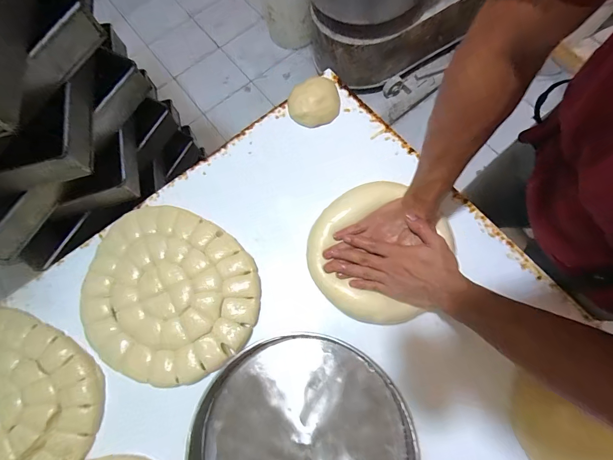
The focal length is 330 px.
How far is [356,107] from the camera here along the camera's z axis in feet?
2.228

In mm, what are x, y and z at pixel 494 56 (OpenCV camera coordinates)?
(183, -169, 322)

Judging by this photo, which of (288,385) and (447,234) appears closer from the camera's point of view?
(288,385)

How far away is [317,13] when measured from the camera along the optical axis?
1233 mm

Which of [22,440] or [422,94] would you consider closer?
[22,440]

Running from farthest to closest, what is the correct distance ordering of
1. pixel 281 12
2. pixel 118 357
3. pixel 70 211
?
1. pixel 281 12
2. pixel 70 211
3. pixel 118 357

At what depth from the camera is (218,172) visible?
669 millimetres

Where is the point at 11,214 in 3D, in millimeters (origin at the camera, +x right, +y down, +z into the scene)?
(-480, -25, 538)

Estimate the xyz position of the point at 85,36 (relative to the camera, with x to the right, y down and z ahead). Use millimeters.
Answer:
(-342, -298, 512)

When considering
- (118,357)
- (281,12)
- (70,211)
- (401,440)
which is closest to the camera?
(401,440)

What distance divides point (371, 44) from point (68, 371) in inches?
57.00

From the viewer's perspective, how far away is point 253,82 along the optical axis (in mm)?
1722

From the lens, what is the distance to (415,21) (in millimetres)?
1347

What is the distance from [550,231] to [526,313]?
17.4 cm

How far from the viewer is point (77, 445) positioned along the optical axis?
0.513 meters

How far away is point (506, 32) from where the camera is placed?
299 millimetres

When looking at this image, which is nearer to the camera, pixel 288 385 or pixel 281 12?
pixel 288 385

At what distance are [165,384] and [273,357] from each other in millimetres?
177

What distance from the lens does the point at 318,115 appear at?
2.163ft

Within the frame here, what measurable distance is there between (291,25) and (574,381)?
1.811 meters

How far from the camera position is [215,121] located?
1705mm

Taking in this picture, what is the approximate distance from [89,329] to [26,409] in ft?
0.466

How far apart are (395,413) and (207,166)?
0.554 metres
